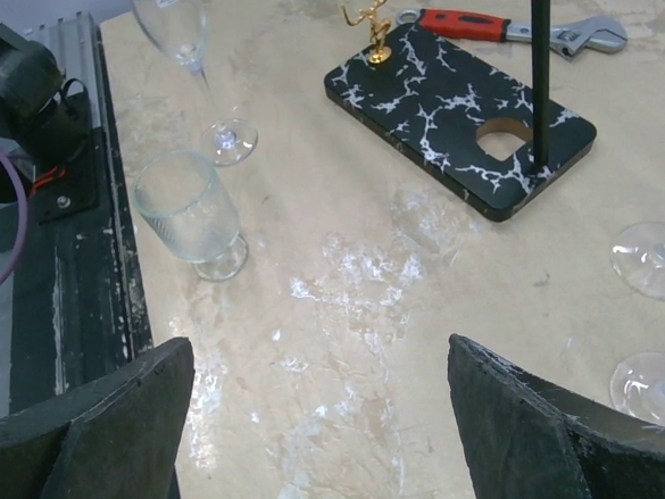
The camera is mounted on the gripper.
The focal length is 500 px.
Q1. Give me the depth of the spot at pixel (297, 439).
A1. about 37.8 centimeters

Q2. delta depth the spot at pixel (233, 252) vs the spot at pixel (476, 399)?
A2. about 34.9 centimeters

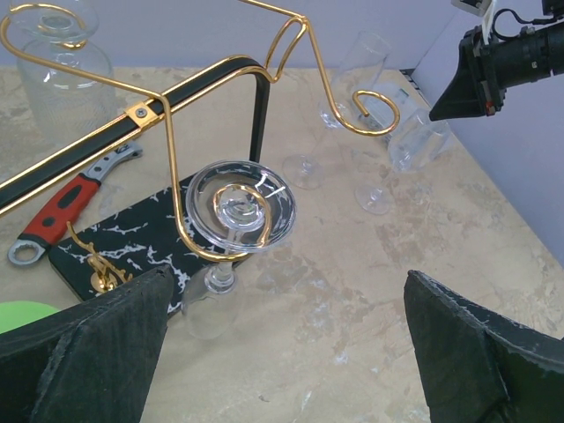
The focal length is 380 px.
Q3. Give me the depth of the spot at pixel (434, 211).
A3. about 69.0 centimeters

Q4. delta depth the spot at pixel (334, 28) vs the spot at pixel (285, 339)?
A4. about 31.9 centimeters

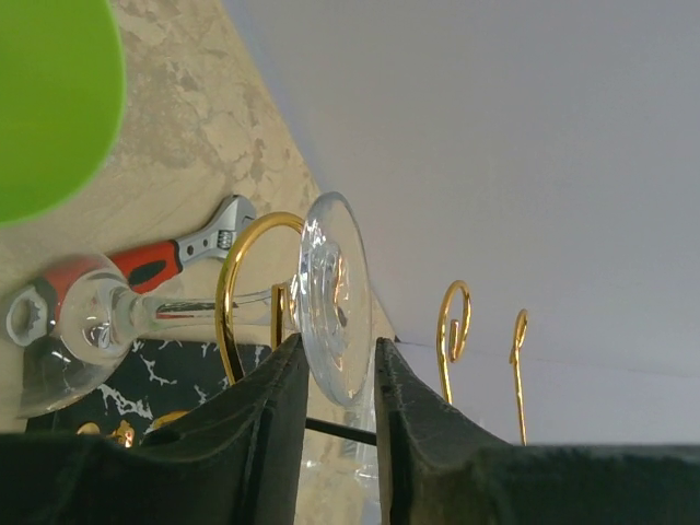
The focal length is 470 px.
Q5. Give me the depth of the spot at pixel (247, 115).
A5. about 49.1 centimeters

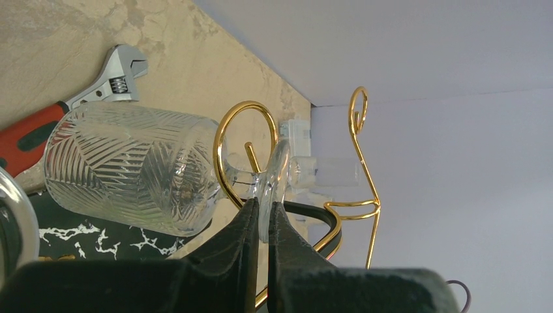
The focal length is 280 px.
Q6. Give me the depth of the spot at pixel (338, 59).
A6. about 66.4 centimeters

